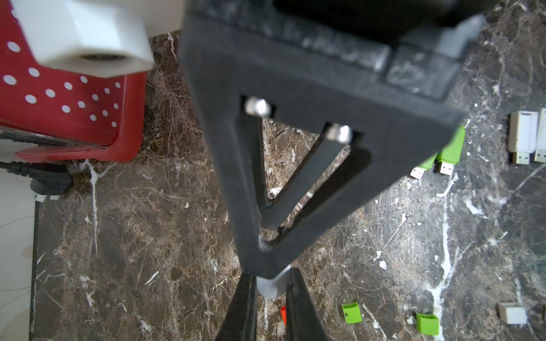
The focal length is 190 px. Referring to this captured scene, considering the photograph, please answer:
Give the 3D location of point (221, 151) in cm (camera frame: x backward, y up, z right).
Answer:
(-5.5, 0.5, -1.4)

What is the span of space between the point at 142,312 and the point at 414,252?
0.35m

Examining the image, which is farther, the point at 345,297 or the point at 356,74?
the point at 345,297

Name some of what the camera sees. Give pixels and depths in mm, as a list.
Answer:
- pale usb drive (269, 290): 92 mm

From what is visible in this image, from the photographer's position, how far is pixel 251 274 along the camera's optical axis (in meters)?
0.08

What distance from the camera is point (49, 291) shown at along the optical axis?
0.28 m

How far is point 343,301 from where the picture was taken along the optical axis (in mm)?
226

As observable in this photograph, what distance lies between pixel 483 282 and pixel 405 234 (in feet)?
0.29

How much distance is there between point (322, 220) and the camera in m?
0.06

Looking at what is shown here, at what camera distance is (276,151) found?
0.25 m

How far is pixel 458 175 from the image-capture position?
0.22 meters

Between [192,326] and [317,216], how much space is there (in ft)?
0.92

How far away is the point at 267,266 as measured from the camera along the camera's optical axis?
0.08m

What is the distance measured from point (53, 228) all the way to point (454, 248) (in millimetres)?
536

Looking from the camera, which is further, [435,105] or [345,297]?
[345,297]

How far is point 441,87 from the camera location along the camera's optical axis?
4.0 centimetres

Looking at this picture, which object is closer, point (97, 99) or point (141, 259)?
point (97, 99)

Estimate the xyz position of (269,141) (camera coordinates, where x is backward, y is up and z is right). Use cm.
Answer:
(-24.8, 3.6, -0.2)
